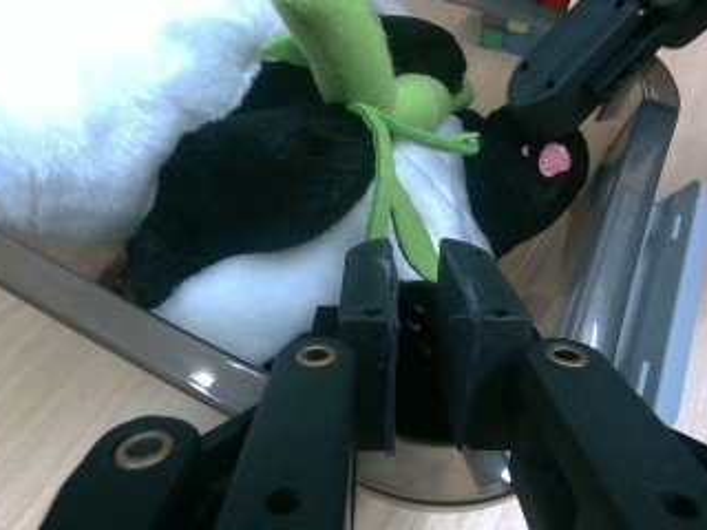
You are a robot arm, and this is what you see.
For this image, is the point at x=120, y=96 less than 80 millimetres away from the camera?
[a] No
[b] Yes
a
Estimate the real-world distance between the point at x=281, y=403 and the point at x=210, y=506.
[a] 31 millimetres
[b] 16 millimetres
b
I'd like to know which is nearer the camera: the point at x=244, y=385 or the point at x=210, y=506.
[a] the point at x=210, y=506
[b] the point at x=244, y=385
a
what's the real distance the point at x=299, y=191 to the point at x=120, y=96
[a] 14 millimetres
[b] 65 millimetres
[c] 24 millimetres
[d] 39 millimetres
b
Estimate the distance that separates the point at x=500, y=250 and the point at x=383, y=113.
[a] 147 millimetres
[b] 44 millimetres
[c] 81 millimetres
c
